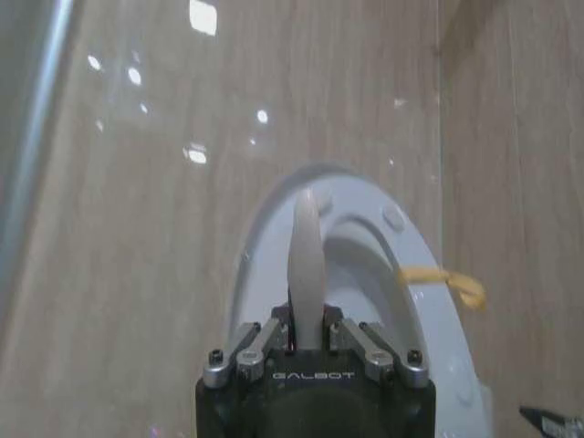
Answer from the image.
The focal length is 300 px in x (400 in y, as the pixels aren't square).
* **farther from lens, the spot at (185, 47) or the spot at (21, 217):** The spot at (185, 47).
* **range to the spot at (136, 94):** 28 in.
* **the spot at (105, 147) depth estimate:** 27 in.
* **nearer to lens (the spot at (478, 59) / the spot at (121, 33)):** The spot at (121, 33).
* **the spot at (52, 230) distance from lens:** 24 in.
